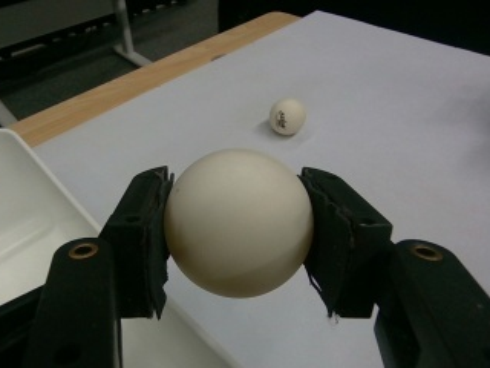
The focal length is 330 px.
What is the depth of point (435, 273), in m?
0.062
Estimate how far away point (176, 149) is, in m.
0.366
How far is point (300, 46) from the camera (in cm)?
54.3
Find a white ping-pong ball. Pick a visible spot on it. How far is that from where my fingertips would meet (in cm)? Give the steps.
Where the fingertips would meet: at (232, 206), depth ~ 11.4 cm
White ping-pong ball: at (238, 221), depth ~ 7.9 cm
Ahead = object depth - fingertip depth = 7.9 - 11.4 = -3.5 cm
Right of the fingertips ~ -0.1 cm
Down from the fingertips ~ 0.1 cm
Distance = sqrt(ahead**2 + right**2 + down**2) = sqrt((-3.5)**2 + (-0.1)**2 + 0.1**2) = 3.5 cm
